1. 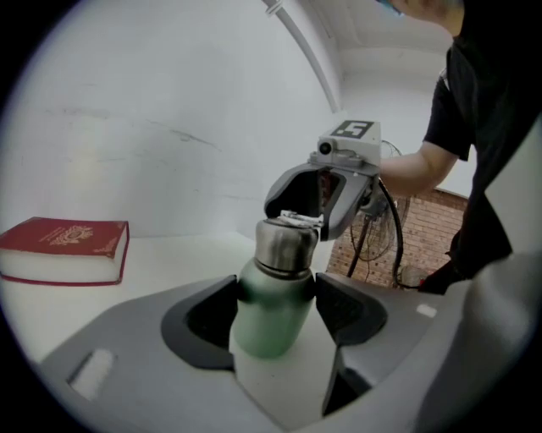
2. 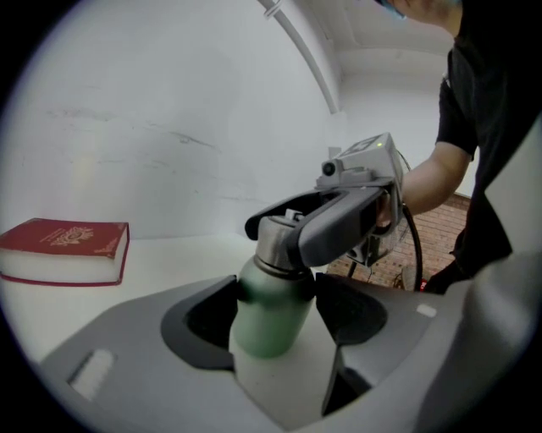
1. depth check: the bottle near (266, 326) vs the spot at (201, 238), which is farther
the spot at (201, 238)
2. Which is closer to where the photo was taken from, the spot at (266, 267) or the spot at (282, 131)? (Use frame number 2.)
the spot at (266, 267)
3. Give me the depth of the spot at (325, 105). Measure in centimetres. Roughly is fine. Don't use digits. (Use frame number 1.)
one hundred one centimetres
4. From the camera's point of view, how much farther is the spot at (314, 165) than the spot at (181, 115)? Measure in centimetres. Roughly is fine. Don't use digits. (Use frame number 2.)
seventy-six centimetres
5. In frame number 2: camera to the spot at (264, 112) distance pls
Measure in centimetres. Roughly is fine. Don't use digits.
forty-eight centimetres
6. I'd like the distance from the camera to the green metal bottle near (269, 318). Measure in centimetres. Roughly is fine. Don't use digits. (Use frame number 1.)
nine centimetres
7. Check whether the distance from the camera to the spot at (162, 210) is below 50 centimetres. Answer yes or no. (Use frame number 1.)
yes
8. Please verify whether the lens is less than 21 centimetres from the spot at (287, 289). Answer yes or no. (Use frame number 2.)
yes
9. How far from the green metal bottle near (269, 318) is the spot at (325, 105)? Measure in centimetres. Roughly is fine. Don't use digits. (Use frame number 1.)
one hundred sixty-two centimetres
